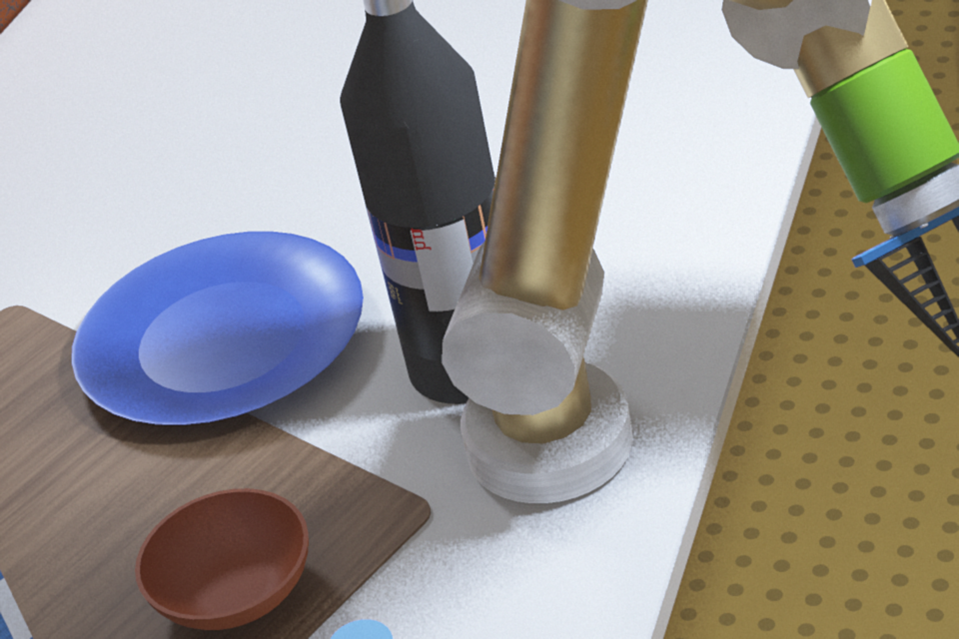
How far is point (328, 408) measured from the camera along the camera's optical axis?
4.329 ft

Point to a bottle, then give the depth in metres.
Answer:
(419, 176), 1.177 metres

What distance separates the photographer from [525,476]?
1.19 metres

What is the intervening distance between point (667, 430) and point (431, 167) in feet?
0.79

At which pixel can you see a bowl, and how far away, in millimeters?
[223, 558], 1212 millimeters

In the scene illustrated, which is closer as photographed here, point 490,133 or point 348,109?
point 348,109

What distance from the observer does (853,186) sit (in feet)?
3.62

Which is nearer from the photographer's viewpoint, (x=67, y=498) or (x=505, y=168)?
(x=505, y=168)

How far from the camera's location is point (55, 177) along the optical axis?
5.293 ft

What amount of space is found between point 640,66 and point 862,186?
20.76 inches

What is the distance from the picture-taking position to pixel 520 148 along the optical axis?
1059 millimetres

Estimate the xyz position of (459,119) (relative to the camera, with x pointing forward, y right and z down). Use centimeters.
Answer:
(116.7, -1.3, -12.5)

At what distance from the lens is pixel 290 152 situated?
1582mm

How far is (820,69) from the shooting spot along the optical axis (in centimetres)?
108.4

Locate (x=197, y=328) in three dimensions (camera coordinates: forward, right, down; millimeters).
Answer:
(1404, -212, 7)

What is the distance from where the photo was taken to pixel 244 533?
3.995 ft

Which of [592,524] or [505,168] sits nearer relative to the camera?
[505,168]

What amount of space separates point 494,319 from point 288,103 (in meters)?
0.58

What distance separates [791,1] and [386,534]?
42.4 cm
